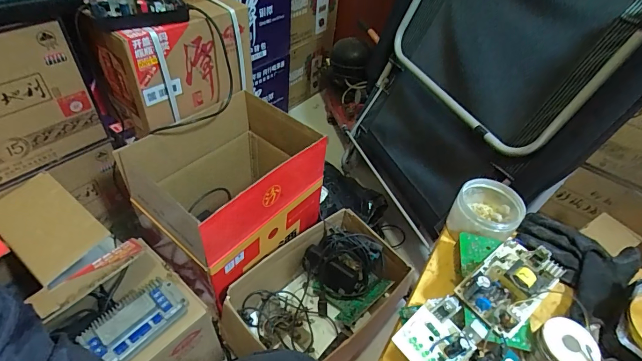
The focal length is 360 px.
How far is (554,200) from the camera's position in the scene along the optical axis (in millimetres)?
1126

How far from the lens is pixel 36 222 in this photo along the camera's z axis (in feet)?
2.492

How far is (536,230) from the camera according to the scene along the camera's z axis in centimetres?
49.5

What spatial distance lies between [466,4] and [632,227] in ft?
2.338

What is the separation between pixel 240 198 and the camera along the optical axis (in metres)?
0.700

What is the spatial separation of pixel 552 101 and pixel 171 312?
30.67 inches

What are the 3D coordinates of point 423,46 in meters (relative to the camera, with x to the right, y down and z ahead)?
(0.276, -0.363, 0.968)

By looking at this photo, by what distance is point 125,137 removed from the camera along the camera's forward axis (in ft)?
2.970

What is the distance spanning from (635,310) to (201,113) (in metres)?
0.835

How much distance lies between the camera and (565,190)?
1.093m

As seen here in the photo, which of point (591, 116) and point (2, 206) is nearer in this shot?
point (591, 116)

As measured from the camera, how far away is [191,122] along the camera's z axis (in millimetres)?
784

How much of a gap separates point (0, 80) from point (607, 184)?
4.812 feet

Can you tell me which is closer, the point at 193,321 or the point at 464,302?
the point at 464,302

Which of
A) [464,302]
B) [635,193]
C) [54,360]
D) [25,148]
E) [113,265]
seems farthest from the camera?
[635,193]

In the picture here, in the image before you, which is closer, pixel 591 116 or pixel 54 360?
pixel 54 360

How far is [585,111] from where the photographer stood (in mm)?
581

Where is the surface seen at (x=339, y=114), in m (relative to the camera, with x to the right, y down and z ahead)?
(0.070, -0.252, 1.362)

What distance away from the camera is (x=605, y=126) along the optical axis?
0.549m

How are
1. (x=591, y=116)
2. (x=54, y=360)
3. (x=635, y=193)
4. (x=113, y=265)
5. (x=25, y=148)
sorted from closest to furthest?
1. (x=54, y=360)
2. (x=591, y=116)
3. (x=113, y=265)
4. (x=25, y=148)
5. (x=635, y=193)

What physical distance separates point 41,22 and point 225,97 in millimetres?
375

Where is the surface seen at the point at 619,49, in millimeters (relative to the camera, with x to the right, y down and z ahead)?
(462, -202, 554)

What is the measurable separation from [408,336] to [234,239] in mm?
486
